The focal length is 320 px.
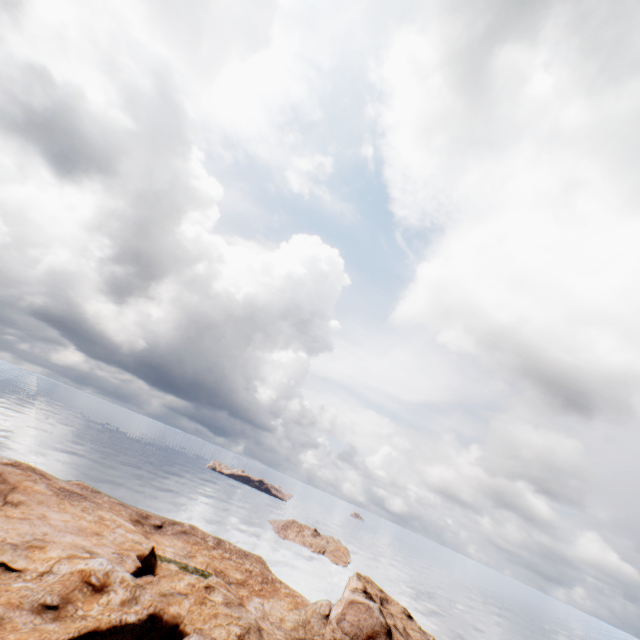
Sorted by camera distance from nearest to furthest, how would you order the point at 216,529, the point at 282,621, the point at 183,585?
the point at 183,585
the point at 282,621
the point at 216,529

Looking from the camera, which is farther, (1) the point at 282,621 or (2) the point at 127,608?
(1) the point at 282,621

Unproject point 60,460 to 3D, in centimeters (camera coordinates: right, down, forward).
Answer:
(-6259, 3389, 7719)

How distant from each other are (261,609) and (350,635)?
32.7ft

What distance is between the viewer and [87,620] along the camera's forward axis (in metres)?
17.2

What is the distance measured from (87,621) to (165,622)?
4.63 meters

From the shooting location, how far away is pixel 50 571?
65.7 ft

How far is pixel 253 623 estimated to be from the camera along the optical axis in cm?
2317

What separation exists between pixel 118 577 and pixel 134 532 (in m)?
13.7

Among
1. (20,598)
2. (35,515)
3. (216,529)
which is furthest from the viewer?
(216,529)

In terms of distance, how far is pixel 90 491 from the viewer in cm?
3669

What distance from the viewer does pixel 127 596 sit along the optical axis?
1977 centimetres

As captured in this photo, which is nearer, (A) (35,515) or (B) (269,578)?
(A) (35,515)

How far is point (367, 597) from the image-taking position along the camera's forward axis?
41.4 metres

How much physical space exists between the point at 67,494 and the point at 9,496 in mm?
6231

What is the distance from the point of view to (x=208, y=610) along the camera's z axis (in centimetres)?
2197

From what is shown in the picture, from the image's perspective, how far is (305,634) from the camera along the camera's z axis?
34.2m

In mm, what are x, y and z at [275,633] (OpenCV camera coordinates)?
(-4231, 29804, 30422)

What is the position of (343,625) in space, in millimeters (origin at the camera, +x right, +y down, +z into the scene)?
(2591, 33683, 35281)

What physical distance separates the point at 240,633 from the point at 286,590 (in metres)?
26.3

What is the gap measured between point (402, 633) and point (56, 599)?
1586 inches

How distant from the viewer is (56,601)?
17531mm
